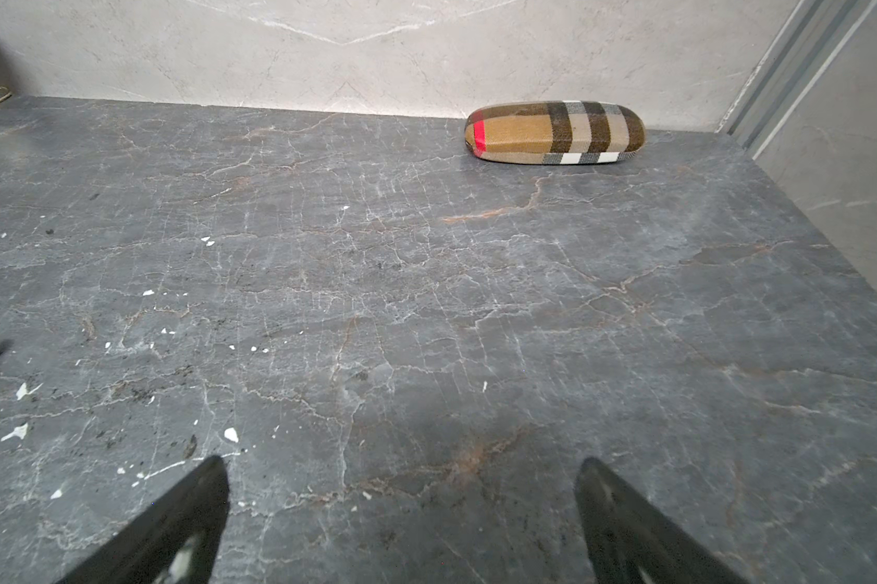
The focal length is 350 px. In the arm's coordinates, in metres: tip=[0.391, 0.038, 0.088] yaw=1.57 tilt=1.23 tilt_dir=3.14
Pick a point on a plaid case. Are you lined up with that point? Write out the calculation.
Plaid case: at (554, 132)
Going straight down, the gripper lands at: (401, 533)
Gap right in the picture ≈ 0.138 m
Gap up in the picture ≈ 0.271 m
Picture right, in the arm's axes = (cos(yaw), sin(yaw)) = (cos(1.57), sin(1.57)) = (0.001, 1.000)
Picture up, in the arm's axes = (-sin(yaw), cos(yaw)) = (-1.000, 0.001)
Move = gap right × picture right + gap up × picture up = 0.138 × (0.001, 1.000) + 0.271 × (-1.000, 0.001) = (-0.271, 0.138) m
Target = tip + move = (0.391, 0.038) + (-0.271, 0.138) = (0.120, 0.176) m
Length of the move = √((-0.271)² + 0.138²) = 0.304 m
Lined up (within 0.02 m)? 0.304 ≥ 0.02, so no
